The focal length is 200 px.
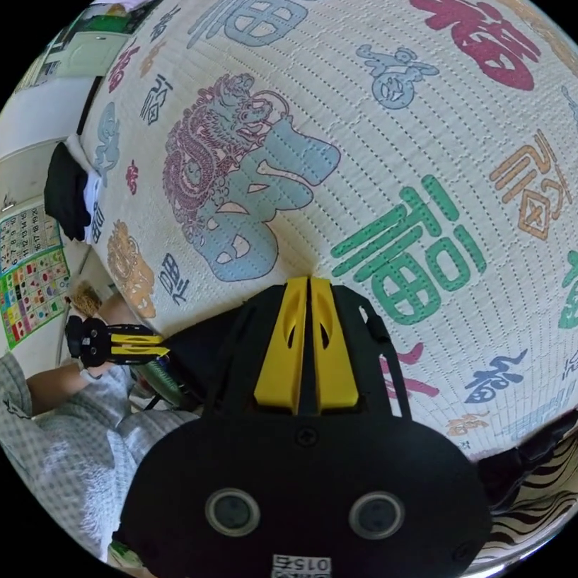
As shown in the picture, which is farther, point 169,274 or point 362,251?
point 169,274

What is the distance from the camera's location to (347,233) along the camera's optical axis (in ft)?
0.45

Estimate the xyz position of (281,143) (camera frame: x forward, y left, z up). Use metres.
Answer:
(0.128, 0.008, 0.110)

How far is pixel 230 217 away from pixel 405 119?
16.1 centimetres

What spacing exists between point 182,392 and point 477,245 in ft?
2.42

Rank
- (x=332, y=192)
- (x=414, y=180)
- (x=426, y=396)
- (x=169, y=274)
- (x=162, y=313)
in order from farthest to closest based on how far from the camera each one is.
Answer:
(x=162, y=313) > (x=169, y=274) > (x=426, y=396) > (x=332, y=192) > (x=414, y=180)

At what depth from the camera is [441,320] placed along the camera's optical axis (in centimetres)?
12.7

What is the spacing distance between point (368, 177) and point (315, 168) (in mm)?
39

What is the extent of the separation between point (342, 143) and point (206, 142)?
12.7 cm

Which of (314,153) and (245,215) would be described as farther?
(245,215)

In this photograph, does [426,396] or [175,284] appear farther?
[175,284]

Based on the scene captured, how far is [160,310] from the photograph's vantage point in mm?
308

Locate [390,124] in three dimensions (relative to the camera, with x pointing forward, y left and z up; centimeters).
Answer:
(9.3, -6.4, 11.0)

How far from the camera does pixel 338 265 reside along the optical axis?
0.15 m

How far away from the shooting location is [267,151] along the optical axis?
13.4 cm

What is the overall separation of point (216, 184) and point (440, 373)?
10.86 inches

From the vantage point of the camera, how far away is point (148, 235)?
0.793ft

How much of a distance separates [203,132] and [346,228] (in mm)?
164

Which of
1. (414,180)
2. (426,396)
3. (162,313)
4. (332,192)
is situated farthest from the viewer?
(162,313)

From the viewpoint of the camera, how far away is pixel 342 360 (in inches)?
2.77

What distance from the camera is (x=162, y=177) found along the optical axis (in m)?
0.19

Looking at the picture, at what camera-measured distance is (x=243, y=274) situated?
192mm

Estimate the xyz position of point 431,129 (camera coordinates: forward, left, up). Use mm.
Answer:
(82, -91, 105)
